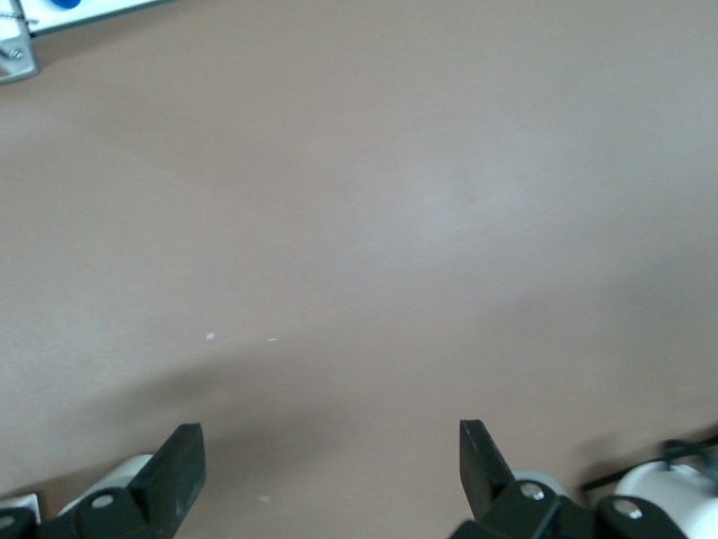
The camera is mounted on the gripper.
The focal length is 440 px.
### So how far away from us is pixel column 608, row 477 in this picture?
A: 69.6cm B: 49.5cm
B

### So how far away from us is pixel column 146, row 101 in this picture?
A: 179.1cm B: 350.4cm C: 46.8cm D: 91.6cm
C

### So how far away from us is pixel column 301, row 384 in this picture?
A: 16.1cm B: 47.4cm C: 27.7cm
B

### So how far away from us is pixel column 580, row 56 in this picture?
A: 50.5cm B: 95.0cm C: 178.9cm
A

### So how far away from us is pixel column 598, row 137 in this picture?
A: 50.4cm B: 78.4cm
A

